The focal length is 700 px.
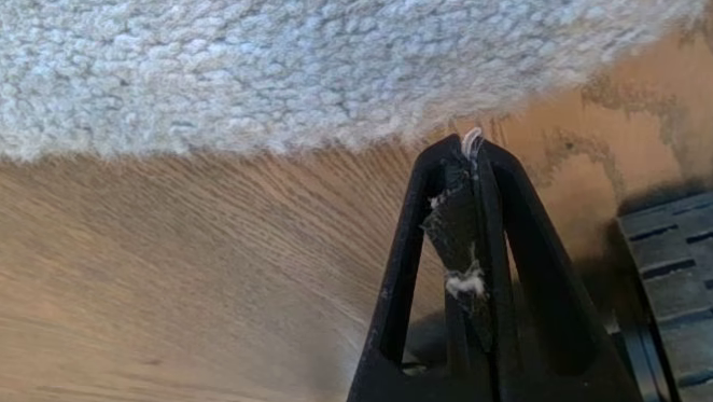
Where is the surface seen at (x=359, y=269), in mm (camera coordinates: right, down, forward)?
(2, 41, 418)

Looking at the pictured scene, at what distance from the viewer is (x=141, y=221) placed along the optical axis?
0.314 metres

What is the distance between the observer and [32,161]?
257 mm

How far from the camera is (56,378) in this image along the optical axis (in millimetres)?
507

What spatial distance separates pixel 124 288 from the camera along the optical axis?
377 millimetres

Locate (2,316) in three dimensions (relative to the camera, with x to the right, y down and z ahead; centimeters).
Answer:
(-18.6, 6.1, 38.4)

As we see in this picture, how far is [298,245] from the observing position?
368 mm

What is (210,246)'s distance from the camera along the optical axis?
1.149 feet

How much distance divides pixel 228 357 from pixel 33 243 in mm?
241

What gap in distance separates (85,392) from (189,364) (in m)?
0.094

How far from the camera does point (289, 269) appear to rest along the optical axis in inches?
15.61

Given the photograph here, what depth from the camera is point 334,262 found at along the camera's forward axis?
1.309 ft

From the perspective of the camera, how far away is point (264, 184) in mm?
304

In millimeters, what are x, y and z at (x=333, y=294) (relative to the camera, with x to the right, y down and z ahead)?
(-14, 59, 446)
